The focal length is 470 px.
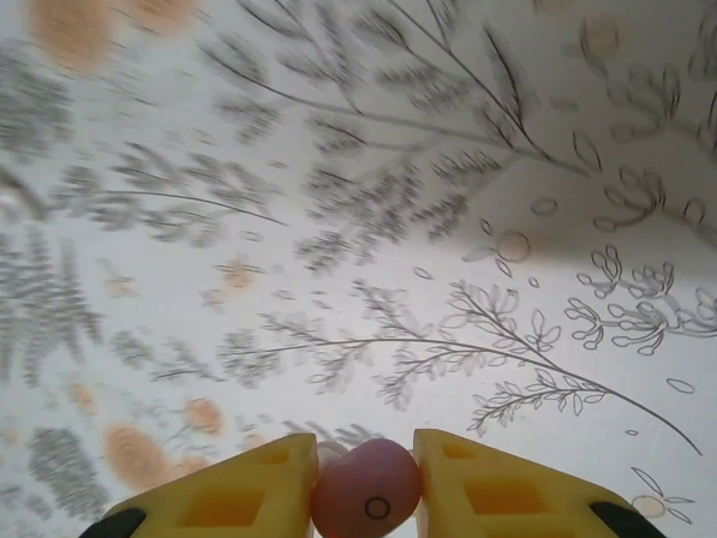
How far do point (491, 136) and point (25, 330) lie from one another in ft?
0.766

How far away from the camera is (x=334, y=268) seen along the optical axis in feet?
0.512

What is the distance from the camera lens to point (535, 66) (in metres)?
0.119

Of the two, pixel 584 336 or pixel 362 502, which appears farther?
pixel 584 336

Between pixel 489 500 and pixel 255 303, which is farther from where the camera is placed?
pixel 255 303

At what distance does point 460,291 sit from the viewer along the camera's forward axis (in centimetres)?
14.2

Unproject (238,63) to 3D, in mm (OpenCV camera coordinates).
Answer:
(-38, -65, 148)

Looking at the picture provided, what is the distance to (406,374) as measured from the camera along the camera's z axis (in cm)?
15.7

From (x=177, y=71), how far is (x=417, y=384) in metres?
0.132

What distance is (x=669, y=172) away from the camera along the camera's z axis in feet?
0.376

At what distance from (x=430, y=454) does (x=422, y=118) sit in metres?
0.092

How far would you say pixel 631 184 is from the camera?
0.118 metres

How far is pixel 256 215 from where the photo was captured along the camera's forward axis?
6.35 inches

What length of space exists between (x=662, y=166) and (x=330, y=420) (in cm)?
13.3

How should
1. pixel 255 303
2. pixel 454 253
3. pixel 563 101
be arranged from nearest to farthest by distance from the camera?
pixel 563 101
pixel 454 253
pixel 255 303

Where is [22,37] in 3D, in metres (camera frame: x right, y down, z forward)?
(-0.128, -0.088, 0.177)

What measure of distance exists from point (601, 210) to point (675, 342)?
4.1cm

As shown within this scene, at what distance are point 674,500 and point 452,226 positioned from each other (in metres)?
0.104

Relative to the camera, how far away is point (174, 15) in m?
0.151

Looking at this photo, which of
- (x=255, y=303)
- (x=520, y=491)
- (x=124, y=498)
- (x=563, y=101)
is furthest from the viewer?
(x=124, y=498)

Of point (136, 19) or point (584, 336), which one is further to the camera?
point (136, 19)

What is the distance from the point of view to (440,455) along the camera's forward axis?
0.078 metres

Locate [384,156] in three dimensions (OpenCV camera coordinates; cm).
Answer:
(0.8, -3.3, 13.9)
